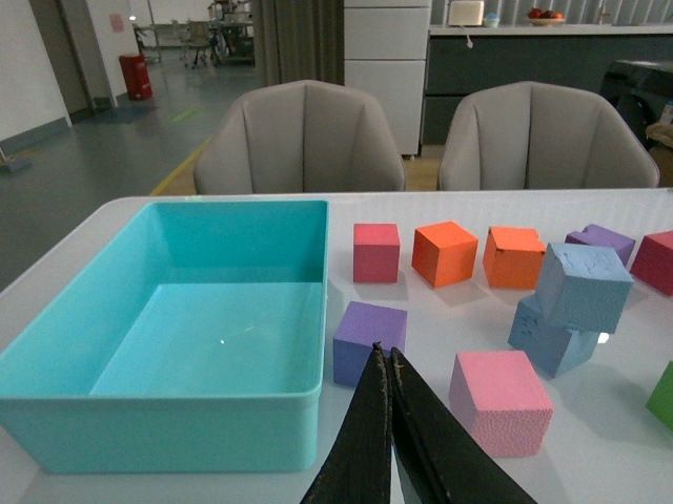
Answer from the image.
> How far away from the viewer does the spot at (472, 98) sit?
1001 millimeters.
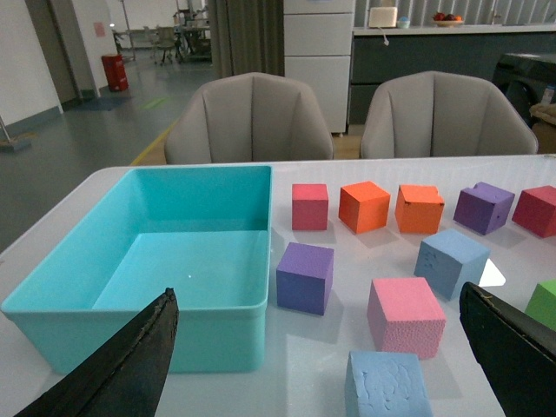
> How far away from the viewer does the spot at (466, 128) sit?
1016 millimeters.
